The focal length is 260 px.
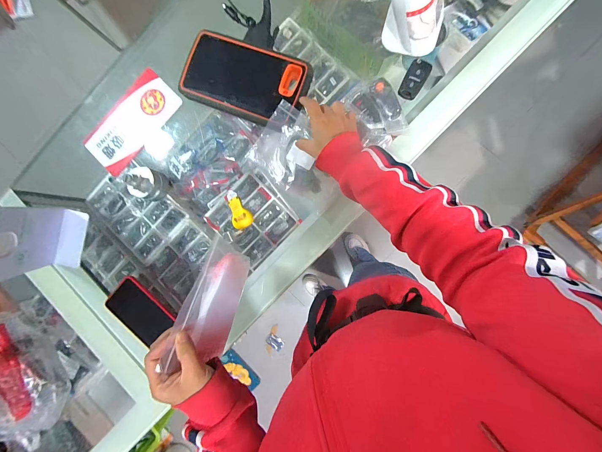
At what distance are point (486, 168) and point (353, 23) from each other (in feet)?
3.198

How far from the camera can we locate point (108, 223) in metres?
0.655

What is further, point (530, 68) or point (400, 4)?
point (530, 68)

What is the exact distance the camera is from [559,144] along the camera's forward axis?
113.2 cm

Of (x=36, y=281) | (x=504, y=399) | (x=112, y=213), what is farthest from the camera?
(x=112, y=213)

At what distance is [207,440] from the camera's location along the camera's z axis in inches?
10.82

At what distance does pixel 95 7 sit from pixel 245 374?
2.297 m

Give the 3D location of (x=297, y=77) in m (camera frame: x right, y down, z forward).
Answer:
(-0.006, -0.244, 0.422)

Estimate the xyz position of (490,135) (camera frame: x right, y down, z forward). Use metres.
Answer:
(0.892, -0.425, 1.209)

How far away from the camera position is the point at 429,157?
1315 millimetres

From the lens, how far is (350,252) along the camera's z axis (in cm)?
122.6

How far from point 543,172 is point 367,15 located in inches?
42.99

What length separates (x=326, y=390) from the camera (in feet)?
0.751

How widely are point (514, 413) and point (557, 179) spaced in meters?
1.477

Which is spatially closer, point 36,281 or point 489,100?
point 36,281

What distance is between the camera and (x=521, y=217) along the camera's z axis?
117.6cm

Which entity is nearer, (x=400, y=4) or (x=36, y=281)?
(x=400, y=4)

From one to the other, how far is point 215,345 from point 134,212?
472 mm

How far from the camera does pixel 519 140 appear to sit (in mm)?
1174

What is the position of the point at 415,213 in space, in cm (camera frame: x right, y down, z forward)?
(13.7, -1.5, 30.9)

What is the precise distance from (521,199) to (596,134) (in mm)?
369

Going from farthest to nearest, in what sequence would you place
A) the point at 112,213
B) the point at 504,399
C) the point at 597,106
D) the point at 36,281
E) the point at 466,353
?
the point at 597,106, the point at 112,213, the point at 36,281, the point at 466,353, the point at 504,399

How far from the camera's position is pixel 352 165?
0.329m
